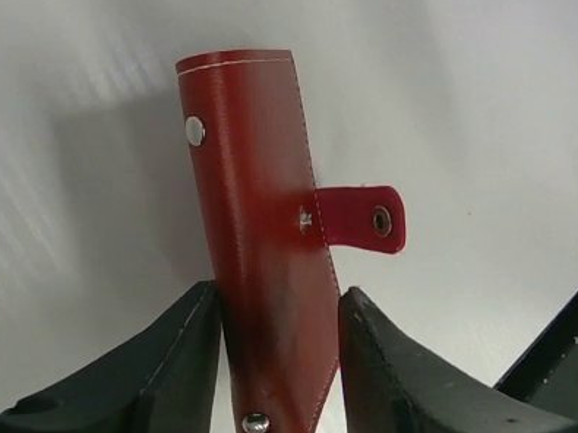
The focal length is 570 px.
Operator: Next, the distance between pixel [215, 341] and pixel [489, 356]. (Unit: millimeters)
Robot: approx. 178 mm
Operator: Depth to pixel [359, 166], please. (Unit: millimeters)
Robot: approx. 222 mm
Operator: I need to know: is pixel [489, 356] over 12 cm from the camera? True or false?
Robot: true
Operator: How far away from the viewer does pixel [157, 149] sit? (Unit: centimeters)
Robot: approx. 17.8 cm
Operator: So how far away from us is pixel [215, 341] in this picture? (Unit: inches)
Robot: approx. 5.4 in
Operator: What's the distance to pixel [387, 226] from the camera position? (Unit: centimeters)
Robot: approx. 16.5 cm
